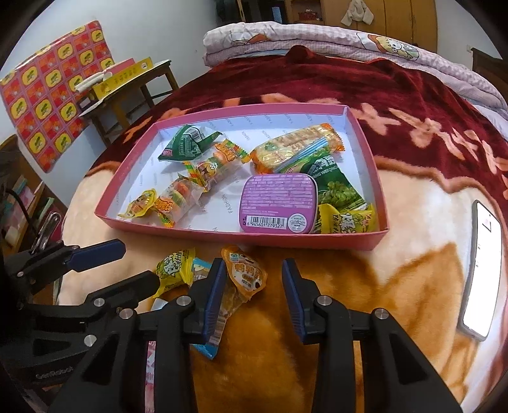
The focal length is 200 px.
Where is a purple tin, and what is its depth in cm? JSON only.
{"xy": [278, 200], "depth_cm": 13.6}
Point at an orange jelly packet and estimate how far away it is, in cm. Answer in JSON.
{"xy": [244, 273], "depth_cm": 12.1}
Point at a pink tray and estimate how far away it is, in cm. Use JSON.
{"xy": [317, 240], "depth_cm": 12.2}
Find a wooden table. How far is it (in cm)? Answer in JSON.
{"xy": [127, 92], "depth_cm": 77.3}
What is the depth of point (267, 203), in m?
0.139
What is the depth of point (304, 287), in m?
0.086
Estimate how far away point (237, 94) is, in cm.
33.9
